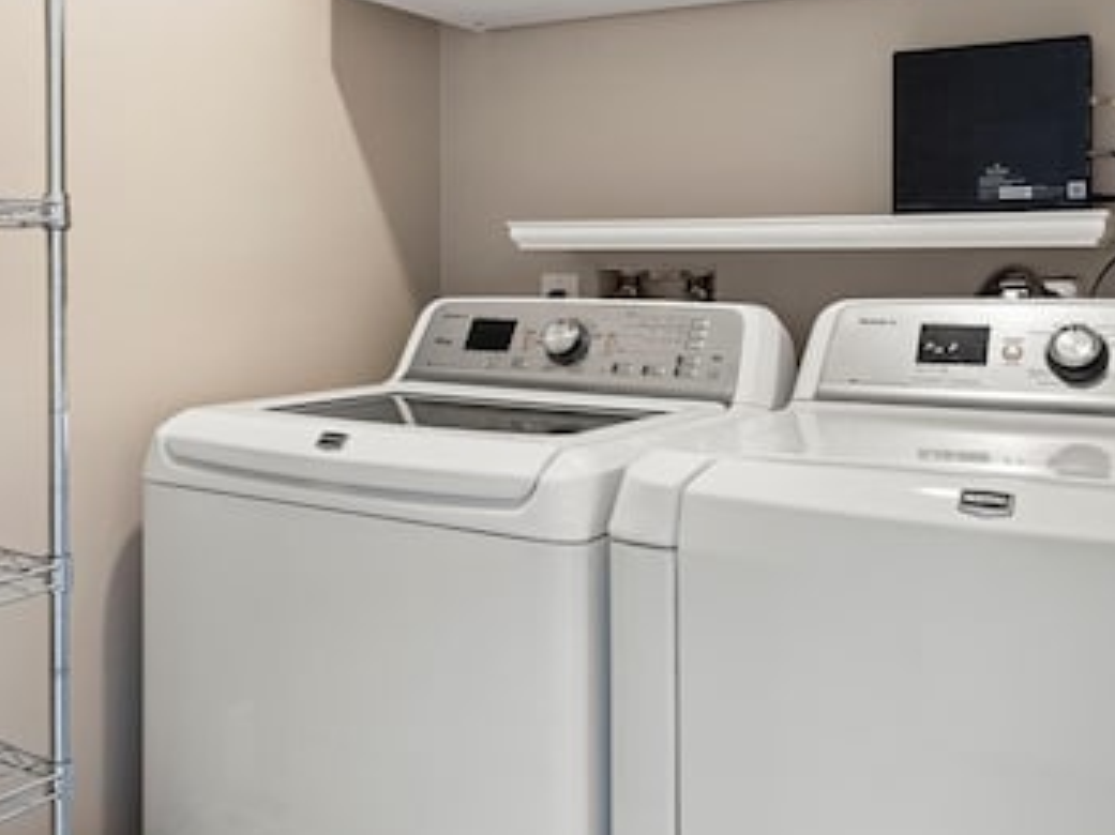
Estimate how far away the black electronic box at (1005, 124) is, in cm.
194.8
